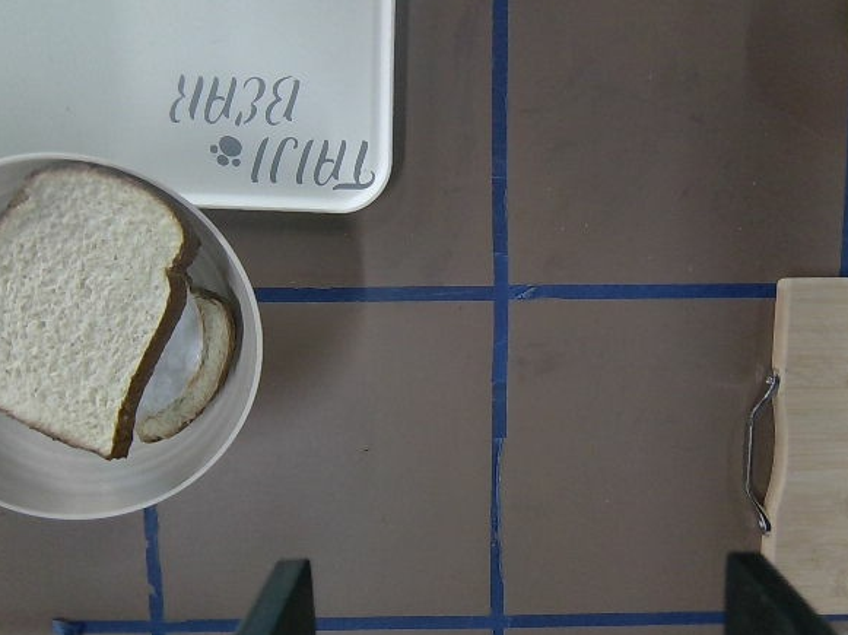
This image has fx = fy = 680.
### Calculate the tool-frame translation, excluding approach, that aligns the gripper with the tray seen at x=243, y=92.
Jog 0.156 m left and 0.177 m up.

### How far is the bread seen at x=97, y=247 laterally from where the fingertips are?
Something like 0.193 m left.

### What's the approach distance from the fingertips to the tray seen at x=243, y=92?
It's 0.298 m.

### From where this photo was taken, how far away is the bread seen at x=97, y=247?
Estimated at 0.334 m.

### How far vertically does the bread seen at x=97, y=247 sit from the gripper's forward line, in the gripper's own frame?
That's 0.077 m up, gripper frame.

